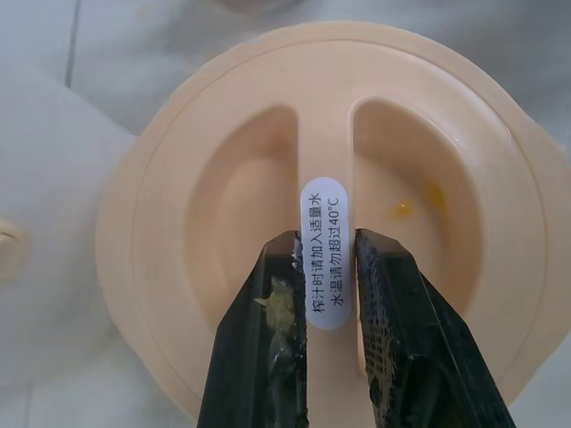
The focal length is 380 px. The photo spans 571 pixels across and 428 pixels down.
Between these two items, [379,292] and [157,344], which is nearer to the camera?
[379,292]

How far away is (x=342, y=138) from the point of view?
0.11 m

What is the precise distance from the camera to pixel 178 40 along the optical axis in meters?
0.23

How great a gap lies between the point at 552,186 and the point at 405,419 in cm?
8.0

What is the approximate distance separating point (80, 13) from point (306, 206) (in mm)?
236

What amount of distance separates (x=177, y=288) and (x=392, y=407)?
7.1cm

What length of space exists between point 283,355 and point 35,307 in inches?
4.46

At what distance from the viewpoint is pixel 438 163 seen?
0.12m

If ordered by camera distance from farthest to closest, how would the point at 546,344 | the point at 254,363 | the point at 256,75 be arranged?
the point at 256,75 > the point at 546,344 > the point at 254,363

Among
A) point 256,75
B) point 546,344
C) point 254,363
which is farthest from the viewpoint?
point 256,75

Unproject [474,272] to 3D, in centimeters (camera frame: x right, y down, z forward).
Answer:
(5.3, 1.7, 10.5)

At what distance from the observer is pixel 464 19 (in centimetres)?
19.9

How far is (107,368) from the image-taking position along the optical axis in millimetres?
181

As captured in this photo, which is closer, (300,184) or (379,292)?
(379,292)

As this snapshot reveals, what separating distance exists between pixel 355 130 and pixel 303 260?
51 mm

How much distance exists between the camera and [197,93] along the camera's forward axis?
12.1 centimetres

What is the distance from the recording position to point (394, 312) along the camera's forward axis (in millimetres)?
67

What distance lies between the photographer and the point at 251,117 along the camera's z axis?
117 millimetres

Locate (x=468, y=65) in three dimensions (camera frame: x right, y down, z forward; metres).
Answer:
(0.057, -0.047, 0.115)

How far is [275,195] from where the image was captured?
12.5 centimetres

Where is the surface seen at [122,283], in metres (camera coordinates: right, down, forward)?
(-0.050, 0.021, 0.115)

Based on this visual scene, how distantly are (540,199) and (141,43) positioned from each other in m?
0.23
